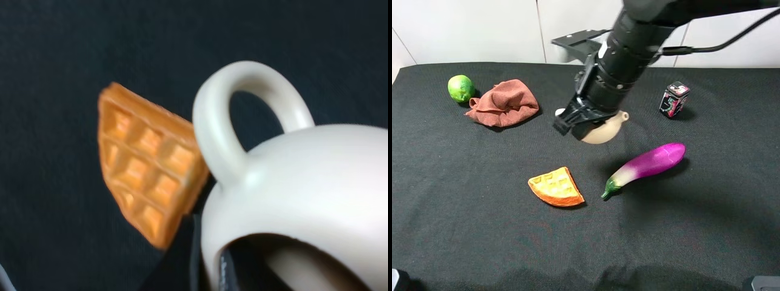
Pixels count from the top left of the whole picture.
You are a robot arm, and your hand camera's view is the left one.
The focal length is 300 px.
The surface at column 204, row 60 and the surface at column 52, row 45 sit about 13 centimetres from each other.
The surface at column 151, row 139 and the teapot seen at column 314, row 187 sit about 13 centimetres from each other.
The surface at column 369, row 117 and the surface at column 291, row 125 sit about 14 centimetres from each other.
